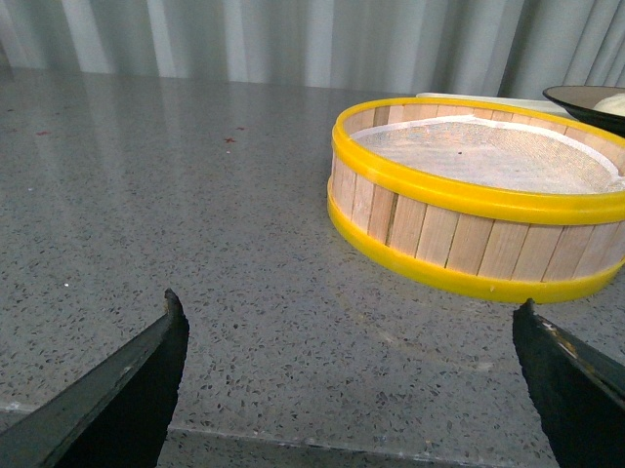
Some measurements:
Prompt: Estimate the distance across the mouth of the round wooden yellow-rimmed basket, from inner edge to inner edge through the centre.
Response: 22.3 cm

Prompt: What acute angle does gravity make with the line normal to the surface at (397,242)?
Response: 88°

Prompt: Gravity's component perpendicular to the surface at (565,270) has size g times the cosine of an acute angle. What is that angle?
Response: 89°

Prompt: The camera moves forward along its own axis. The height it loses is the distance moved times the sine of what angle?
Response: 31°

